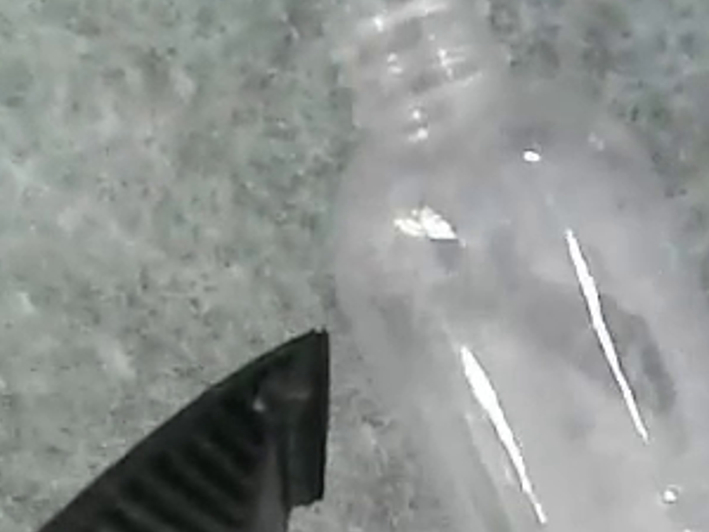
Depth to the bottle @ (535, 344), please. Reply in plain English. -> The z-distance from the camera to the bottle @ (535, 344) is 15.3cm.
Next, the distance between point (261, 206) and the bottle @ (535, 344). Reply in plain English. -> distance from point (261, 206) to the bottle @ (535, 344) is roughly 4.5cm
Please compute the straight-line distance between point (589, 76) and point (592, 424). Reply in plain English. -> Taking depth into account, point (589, 76) and point (592, 424) are 5.1cm apart.
Find the depth of point (405, 360). Reply in plain English. -> The z-distance from the camera to point (405, 360) is 16.2cm.
How far does point (20, 86) lie from the point of view of this shot? Reply in plain English. -> The distance from the camera to point (20, 86) is 15.2cm.
